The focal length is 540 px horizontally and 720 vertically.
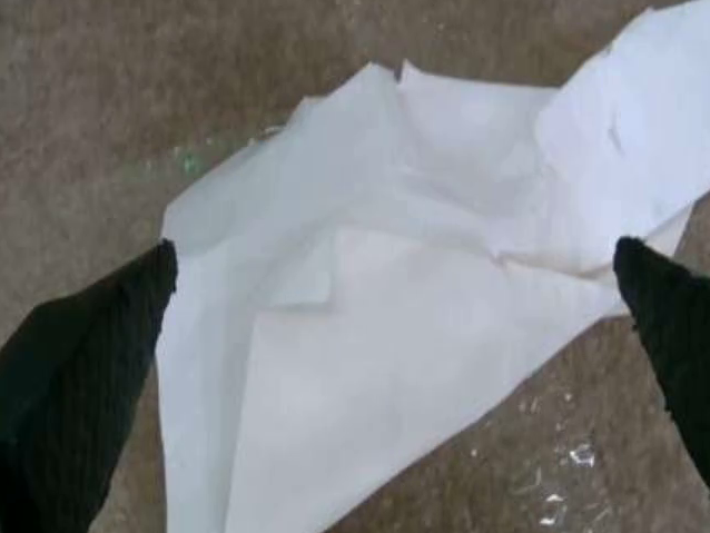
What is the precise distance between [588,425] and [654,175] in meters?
0.08

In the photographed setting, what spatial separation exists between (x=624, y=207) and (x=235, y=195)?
15.1cm

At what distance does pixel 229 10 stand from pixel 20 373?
0.608 ft

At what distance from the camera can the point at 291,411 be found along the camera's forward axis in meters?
0.18

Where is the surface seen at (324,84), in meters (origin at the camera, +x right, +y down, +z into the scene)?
(-0.013, -0.058, 0.228)

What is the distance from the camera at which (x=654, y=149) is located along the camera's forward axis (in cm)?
21.7

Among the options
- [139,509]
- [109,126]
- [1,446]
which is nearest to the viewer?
[1,446]

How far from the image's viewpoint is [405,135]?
210 millimetres

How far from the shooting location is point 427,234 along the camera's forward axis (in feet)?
0.64

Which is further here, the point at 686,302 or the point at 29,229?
the point at 29,229

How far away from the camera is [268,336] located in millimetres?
181

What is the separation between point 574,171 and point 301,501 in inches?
5.51

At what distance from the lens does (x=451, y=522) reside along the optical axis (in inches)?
7.33

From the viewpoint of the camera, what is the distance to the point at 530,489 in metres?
0.19

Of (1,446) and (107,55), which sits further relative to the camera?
(107,55)

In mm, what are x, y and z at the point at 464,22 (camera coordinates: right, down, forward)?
(49, -81, 240)

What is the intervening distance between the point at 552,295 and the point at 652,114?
0.07 meters

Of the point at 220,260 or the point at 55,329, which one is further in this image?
the point at 220,260

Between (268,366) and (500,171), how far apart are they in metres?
0.10

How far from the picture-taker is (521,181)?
211 mm

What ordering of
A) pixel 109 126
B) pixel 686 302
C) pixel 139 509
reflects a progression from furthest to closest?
pixel 109 126 → pixel 139 509 → pixel 686 302

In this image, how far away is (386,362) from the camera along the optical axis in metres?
0.19

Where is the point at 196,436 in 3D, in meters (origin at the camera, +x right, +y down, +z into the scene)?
(-0.052, 0.042, 0.179)
